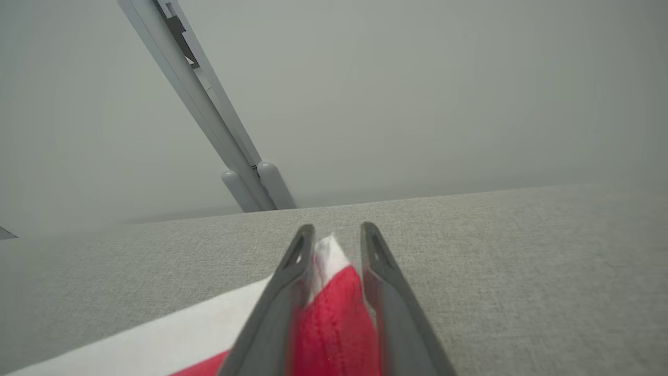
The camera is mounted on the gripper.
From the camera, how far is the surface at (62, 302) (millimeters)?
~191 mm
What distance separates the surface at (47, 293) from the camera (millimeters)?
~206 mm
Give me the depth of the surface at (50, 285). (in millimeters)
~214 mm
What distance is the surface at (51, 294) from the camera at (millimeters)?
~202 mm
dist the surface at (51, 294) to the surface at (47, 293) (millimeters)?
~9 mm
